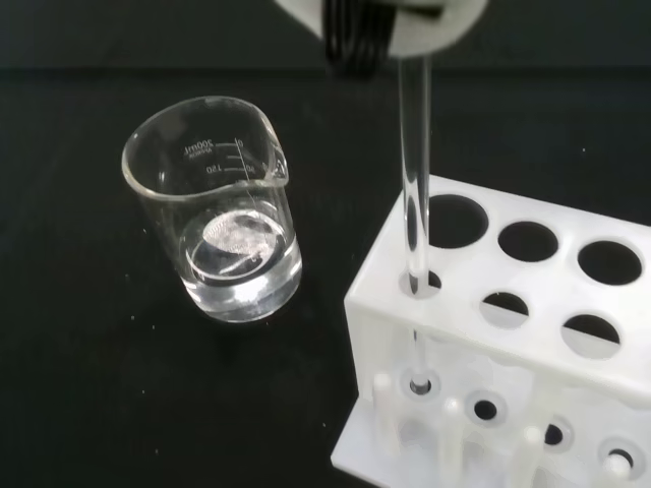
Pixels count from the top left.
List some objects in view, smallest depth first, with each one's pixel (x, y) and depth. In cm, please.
1. white test tube rack: [528, 365]; 20.6 cm
2. clear glass beaker: [210, 174]; 32.5 cm

